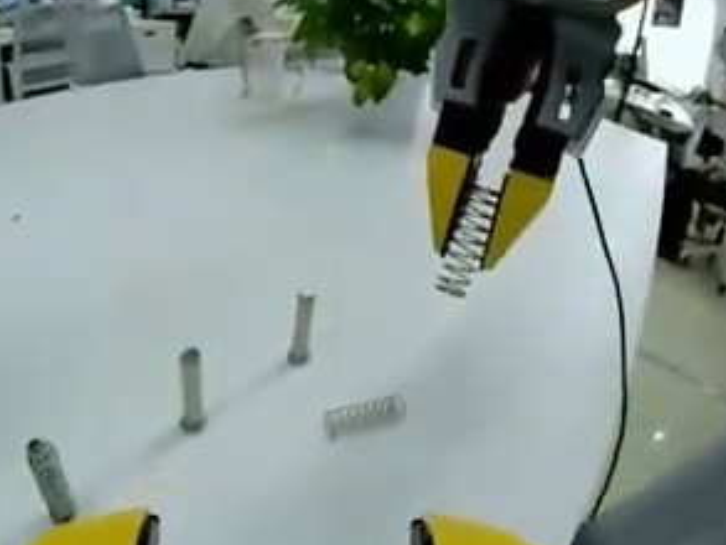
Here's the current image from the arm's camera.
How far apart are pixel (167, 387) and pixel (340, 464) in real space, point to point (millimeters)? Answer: 125 mm or so.
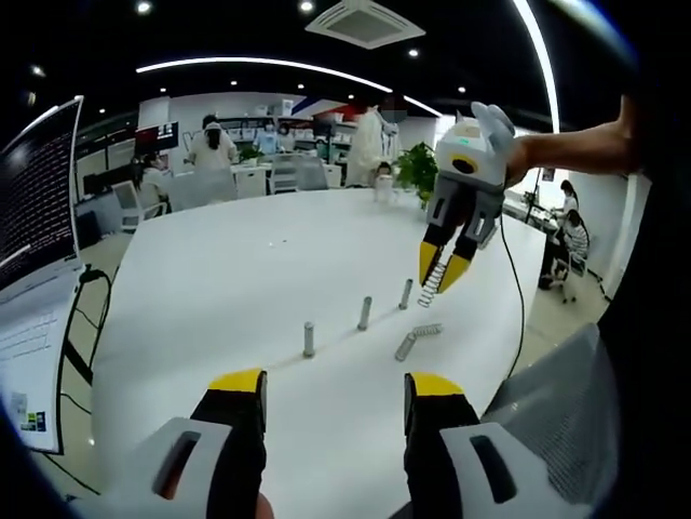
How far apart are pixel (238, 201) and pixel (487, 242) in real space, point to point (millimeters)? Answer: 1073 mm or so.
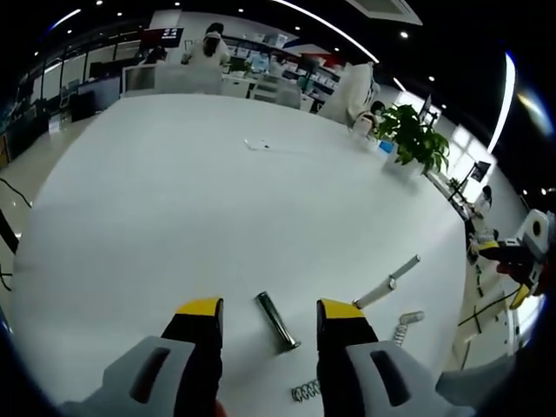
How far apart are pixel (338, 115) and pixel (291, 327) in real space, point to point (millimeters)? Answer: 1541 mm or so.
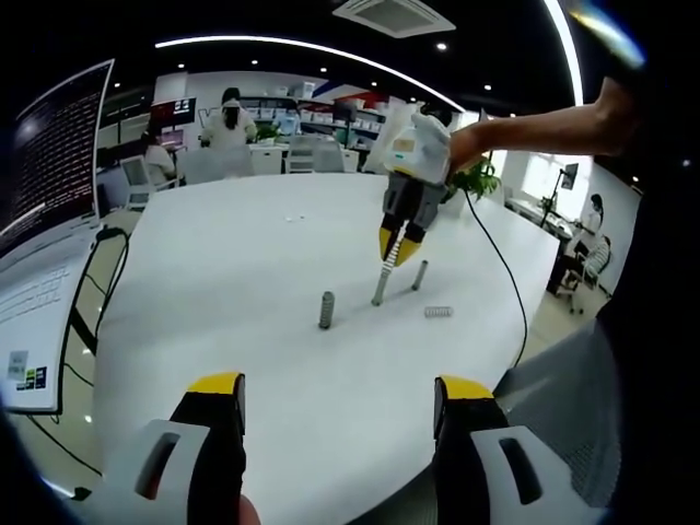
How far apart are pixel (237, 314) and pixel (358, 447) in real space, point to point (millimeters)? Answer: 235 mm or so.
